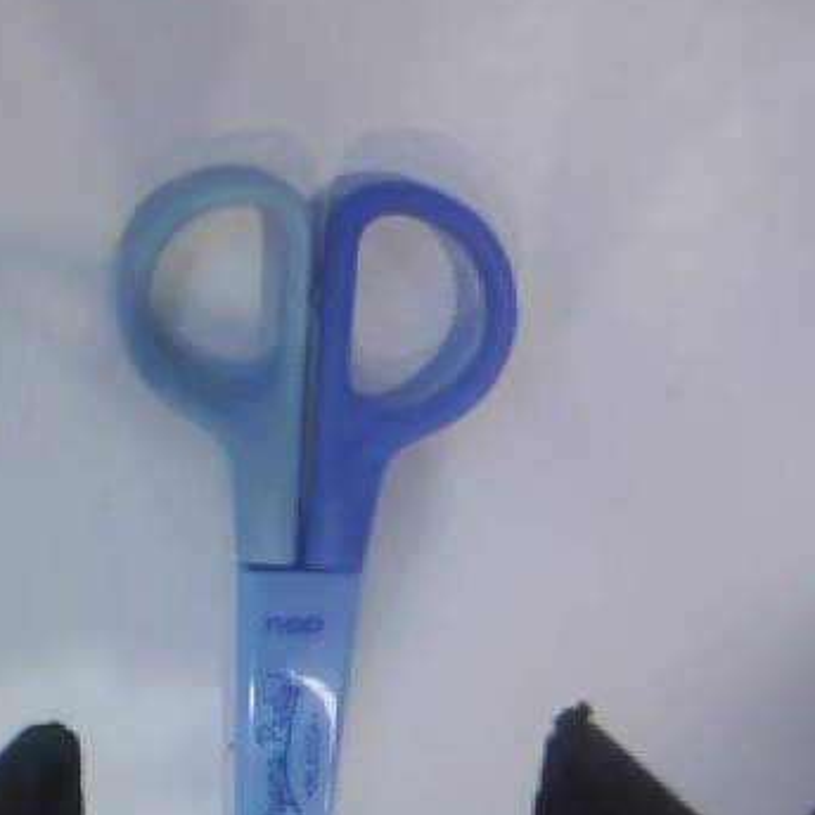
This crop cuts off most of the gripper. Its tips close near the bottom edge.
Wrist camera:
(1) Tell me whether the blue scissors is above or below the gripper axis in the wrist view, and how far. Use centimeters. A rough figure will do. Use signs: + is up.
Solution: +2
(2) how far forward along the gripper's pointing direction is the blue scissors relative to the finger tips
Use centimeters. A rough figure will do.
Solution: 5
